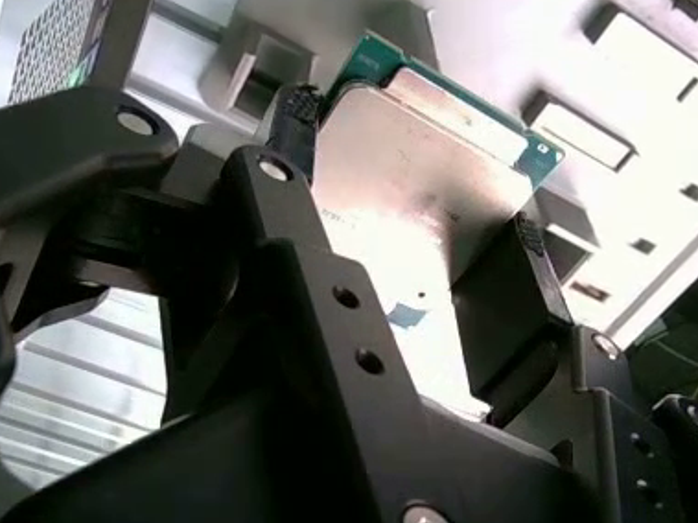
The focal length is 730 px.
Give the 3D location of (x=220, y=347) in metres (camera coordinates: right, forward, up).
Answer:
(-0.018, 0.100, -0.012)

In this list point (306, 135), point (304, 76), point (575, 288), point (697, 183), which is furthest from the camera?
point (575, 288)

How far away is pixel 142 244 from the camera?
0.107m

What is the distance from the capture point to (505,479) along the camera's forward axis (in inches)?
3.52

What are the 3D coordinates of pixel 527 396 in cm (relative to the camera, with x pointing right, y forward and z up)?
(3.2, 12.9, -2.4)

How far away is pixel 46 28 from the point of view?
227 millimetres

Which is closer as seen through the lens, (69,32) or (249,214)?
(249,214)

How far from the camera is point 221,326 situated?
3.97 inches

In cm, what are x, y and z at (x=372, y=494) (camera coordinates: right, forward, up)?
(0.2, 6.5, -2.1)

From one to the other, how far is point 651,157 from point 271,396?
0.347 meters

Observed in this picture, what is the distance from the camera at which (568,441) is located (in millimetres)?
104

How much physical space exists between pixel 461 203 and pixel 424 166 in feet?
0.038

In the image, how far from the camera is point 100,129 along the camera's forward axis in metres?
0.103

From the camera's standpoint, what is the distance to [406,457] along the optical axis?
0.072 m

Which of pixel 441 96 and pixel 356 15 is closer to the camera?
pixel 441 96

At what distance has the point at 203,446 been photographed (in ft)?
0.238

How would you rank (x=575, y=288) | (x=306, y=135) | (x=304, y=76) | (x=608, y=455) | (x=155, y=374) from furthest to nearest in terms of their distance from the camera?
1. (x=155, y=374)
2. (x=575, y=288)
3. (x=304, y=76)
4. (x=306, y=135)
5. (x=608, y=455)

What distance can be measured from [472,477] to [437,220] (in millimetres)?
75

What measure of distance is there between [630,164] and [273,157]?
295 mm

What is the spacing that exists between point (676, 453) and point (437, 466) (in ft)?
0.209

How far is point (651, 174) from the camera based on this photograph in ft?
1.277

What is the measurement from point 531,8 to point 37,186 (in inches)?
11.61

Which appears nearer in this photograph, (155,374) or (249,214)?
(249,214)
